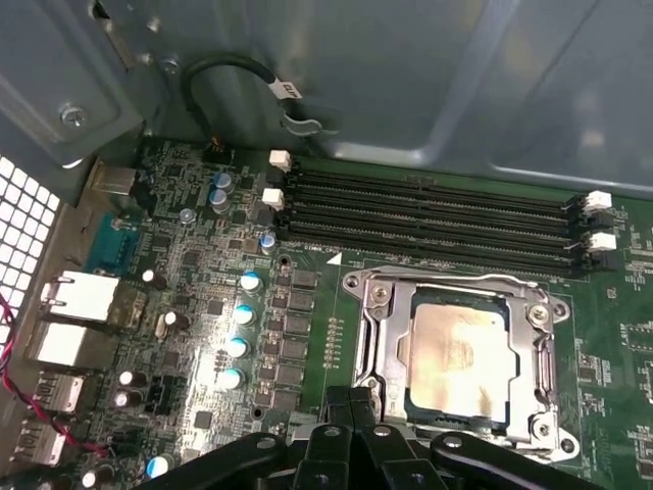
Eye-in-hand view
depth to pixel <215, 150>	20.1 cm
more remote of pixel <309, 31> and the cpu cover @ <372, 307>	the cpu cover @ <372, 307>
pixel <496, 315> → pixel <309, 31> length	13.4 cm
pixel <201, 368> depth value	17.0 cm
nearest pick (pixel <496, 315>, pixel <343, 156>)	pixel <496, 315>
distance from camera to pixel <80, 383>	15.3 cm
